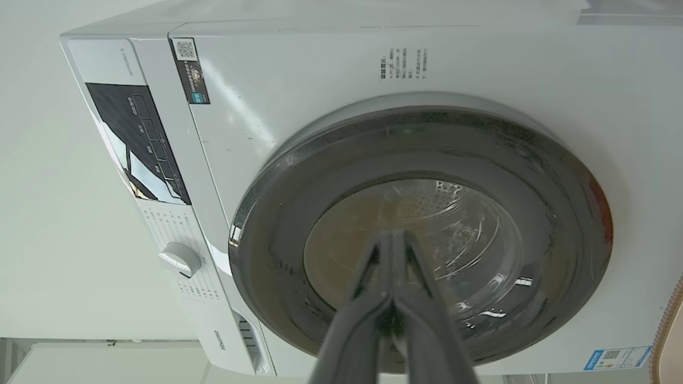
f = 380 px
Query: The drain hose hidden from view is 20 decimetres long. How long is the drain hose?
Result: The drain hose is 20 decimetres long.
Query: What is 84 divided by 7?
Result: 12
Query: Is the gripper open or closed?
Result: The gripper looks closed, with its fingertips together.
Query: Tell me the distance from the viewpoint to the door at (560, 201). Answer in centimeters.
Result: 40.4 cm.
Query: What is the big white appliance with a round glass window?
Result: A washing machine
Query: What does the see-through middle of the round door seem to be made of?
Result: It seems to be made of clear glass or plastic.
